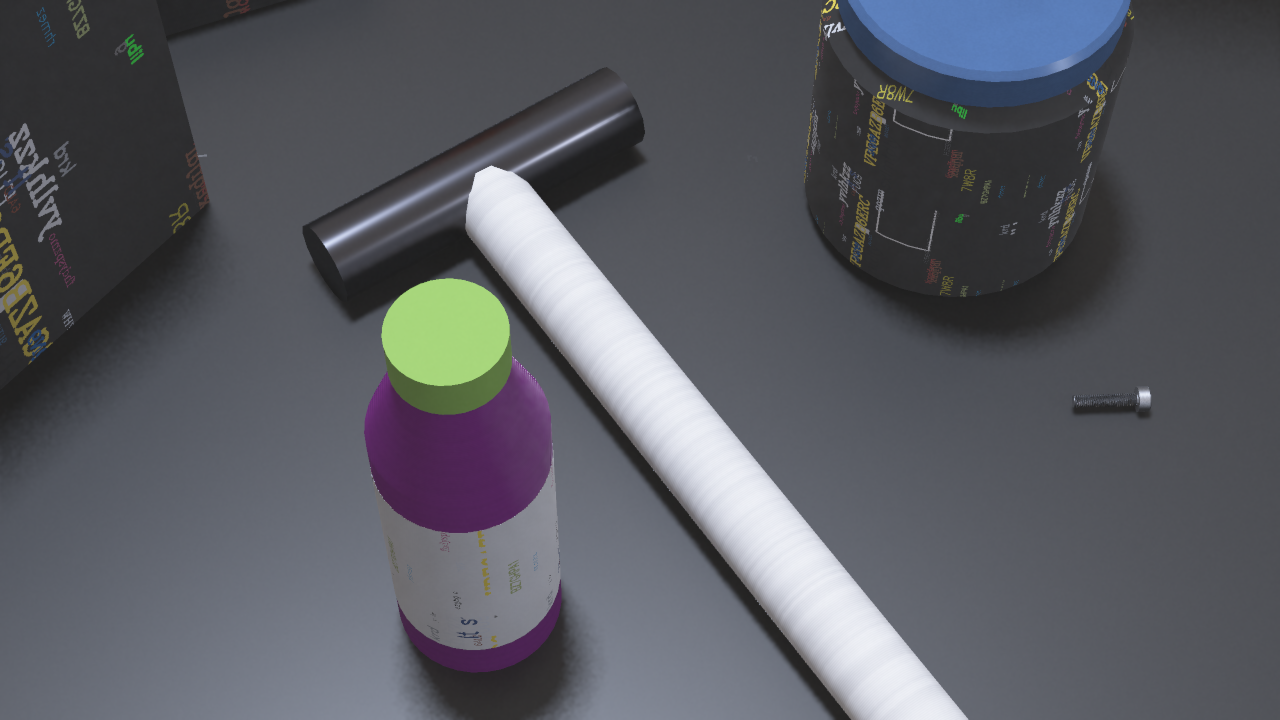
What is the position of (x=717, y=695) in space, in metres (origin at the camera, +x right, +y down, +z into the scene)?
(0.022, 0.094, 0.633)

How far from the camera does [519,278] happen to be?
2.246 ft

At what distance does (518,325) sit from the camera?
699mm

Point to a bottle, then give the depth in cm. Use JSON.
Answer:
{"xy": [464, 480], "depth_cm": 54.9}

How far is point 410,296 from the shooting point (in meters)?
0.536

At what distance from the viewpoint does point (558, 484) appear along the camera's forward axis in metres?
0.669

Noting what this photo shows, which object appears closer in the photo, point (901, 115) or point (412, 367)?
point (412, 367)

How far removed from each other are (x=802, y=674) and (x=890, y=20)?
0.184 m

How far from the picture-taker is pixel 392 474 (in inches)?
21.86

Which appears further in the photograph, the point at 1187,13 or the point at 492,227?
the point at 1187,13

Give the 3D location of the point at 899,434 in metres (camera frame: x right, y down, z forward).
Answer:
(0.078, 0.022, 0.678)

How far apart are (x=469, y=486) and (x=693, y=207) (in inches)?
7.81

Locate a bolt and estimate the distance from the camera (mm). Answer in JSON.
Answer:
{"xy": [1121, 399], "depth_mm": 679}

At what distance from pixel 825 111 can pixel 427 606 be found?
0.189 meters

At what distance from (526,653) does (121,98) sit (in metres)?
0.198

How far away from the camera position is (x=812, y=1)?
76.9cm

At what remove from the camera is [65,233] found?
66.8 centimetres

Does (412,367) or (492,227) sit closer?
(412,367)

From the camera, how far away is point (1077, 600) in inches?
25.55
